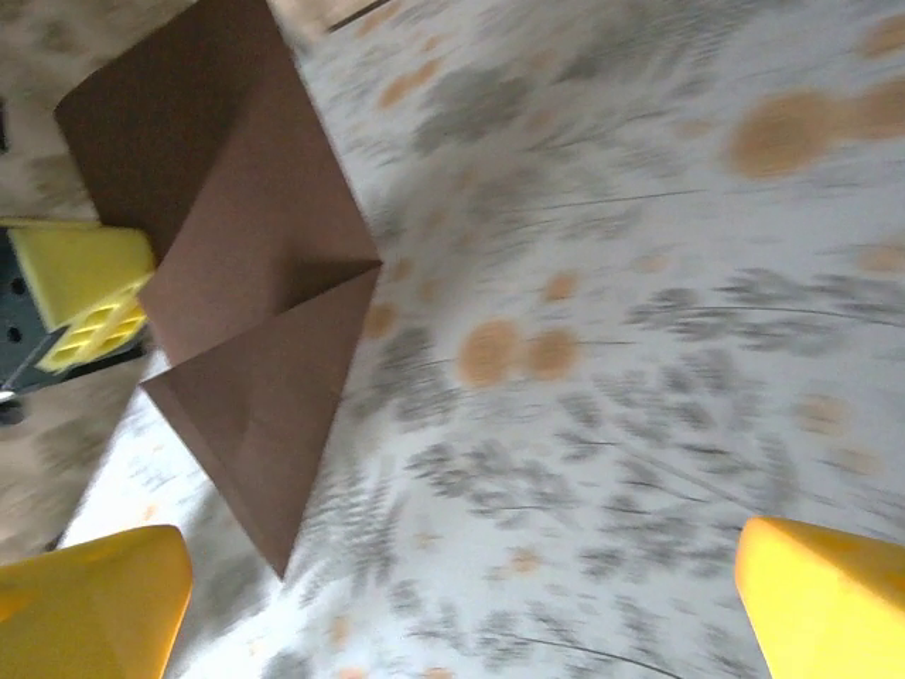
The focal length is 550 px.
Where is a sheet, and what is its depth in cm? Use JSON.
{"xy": [248, 285], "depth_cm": 18.4}
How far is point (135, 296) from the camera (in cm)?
19.5
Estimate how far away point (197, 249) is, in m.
0.186
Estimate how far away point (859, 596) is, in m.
0.067
